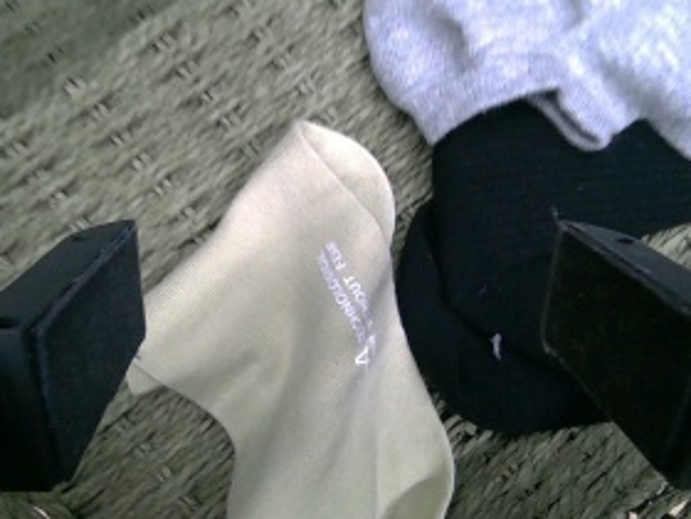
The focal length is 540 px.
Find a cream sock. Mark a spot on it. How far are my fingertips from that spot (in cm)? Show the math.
Where the fingertips would meet: at (358, 261), depth ~ 11.2 cm
Cream sock: at (277, 342), depth ~ 15.2 cm
Ahead = object depth - fingertip depth = 15.2 - 11.2 = 4.0 cm
Right of the fingertips ~ -1.9 cm
Down from the fingertips ~ 2.3 cm
Distance = sqrt(ahead**2 + right**2 + down**2) = sqrt(4.0**2 + (-1.9)**2 + 2.3**2) = 5.0 cm
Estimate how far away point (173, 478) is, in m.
0.163
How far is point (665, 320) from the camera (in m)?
0.074
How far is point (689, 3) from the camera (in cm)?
15.4
